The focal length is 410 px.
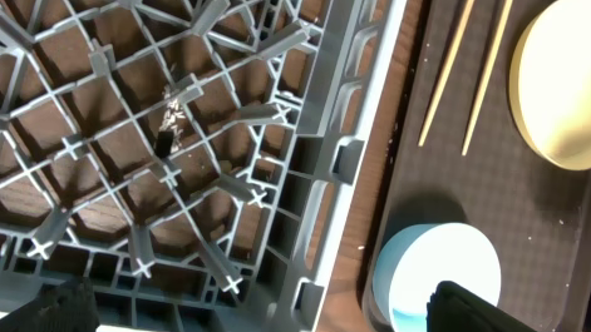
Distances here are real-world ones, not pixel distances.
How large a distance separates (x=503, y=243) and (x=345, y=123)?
0.26 metres

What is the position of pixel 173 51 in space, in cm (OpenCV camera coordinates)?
(-9.1, -8.5, 29.6)

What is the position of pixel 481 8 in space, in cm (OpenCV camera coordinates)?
(18.4, -15.8, 41.5)

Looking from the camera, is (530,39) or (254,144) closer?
(254,144)

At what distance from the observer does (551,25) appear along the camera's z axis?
44.8 centimetres

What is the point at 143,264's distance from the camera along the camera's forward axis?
0.27 metres

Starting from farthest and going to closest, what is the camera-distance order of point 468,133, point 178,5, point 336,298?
point 468,133 > point 336,298 > point 178,5

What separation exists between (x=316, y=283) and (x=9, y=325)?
207mm

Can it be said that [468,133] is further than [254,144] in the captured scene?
Yes

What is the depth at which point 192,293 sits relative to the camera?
317 mm

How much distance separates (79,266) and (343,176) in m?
0.20

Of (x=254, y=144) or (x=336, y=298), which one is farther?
(x=336, y=298)

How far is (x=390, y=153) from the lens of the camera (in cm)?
38.8

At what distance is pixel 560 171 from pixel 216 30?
412 mm

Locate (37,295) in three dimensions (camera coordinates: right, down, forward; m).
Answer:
(-0.163, 0.082, 0.245)

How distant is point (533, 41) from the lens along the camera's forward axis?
0.44 metres

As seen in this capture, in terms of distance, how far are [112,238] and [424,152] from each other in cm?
28.9

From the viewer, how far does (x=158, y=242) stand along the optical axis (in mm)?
305

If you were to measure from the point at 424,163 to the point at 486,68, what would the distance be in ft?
0.38

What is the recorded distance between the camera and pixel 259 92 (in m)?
0.33

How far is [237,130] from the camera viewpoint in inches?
12.66

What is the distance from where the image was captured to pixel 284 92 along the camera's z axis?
1.072ft

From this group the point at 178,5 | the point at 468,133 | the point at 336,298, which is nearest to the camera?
the point at 178,5
